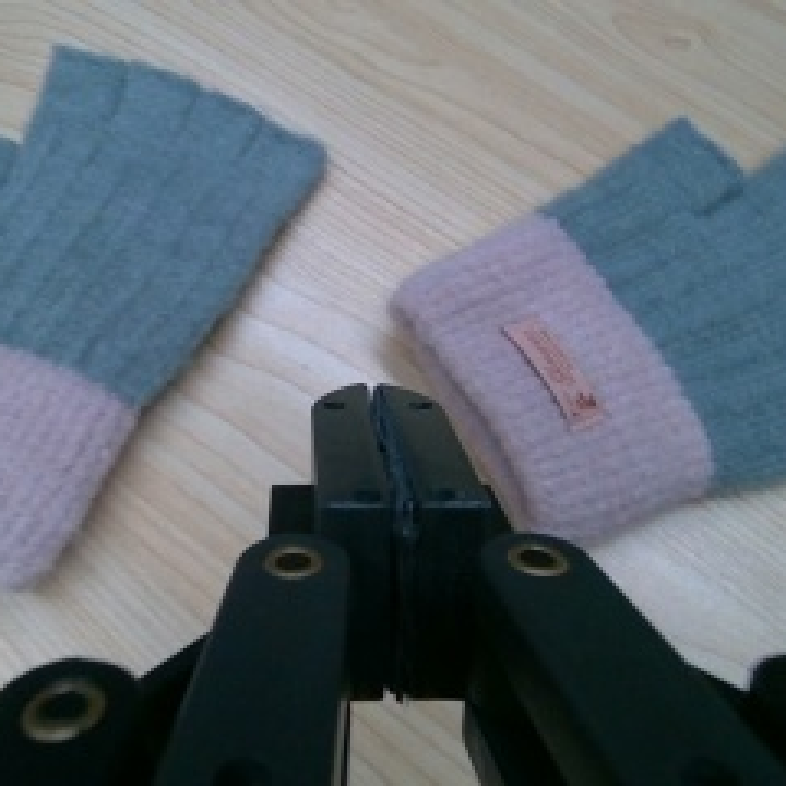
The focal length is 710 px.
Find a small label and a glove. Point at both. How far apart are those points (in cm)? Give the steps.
Small label: pixel (574, 394), depth ≈ 17.4 cm
Glove: pixel (57, 270), depth ≈ 19.3 cm
Gap across the image ≈ 13.8 cm
Depth gap = 19.3 - 17.4 = 1.9 cm
Total distance = √(gap across the image² + depth gap²) = √(13.8² + 1.9²) = 13.9 cm
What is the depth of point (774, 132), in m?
0.230
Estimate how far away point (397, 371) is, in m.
0.194
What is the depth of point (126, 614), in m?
0.167
